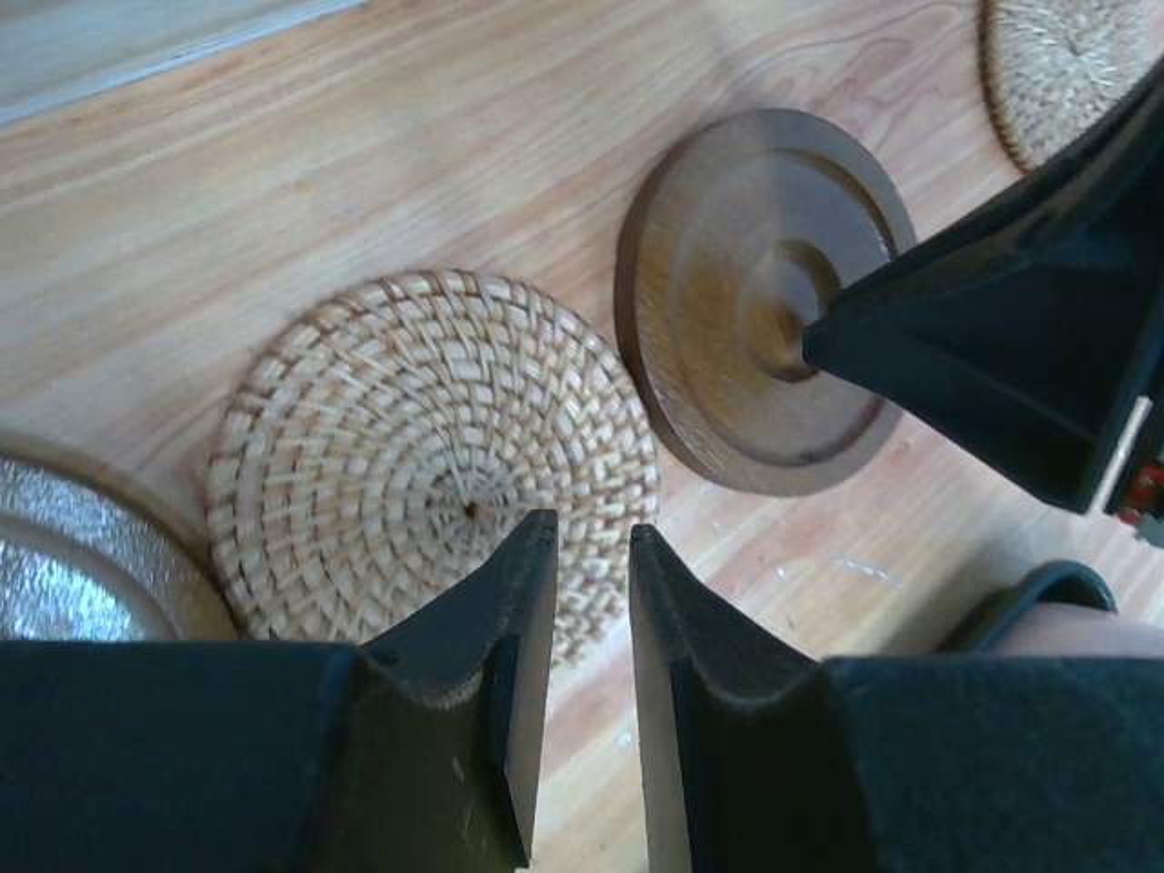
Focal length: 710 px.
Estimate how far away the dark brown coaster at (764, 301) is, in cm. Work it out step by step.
Actual size ≈ 10.7 cm
Edge pixels: (747, 492), (775, 109)
Apparent size = √((775 − 747)² + (492 − 109)²) = 384 px
Distance from the camera = focal length × actual size / apparent size = 710 × 10.7 / 384 = 19.8 cm
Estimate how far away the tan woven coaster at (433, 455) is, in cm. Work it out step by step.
Actual size ≈ 10.5 cm
Edge pixels: (219, 437), (654, 492)
Apparent size = √((654 − 219)² + (492 − 437)²) = 438 px
Distance from the camera = focal length × actual size / apparent size = 710 × 10.5 / 438 = 17.0 cm
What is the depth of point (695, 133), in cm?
19.4
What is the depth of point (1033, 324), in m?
0.145
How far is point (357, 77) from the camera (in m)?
0.153
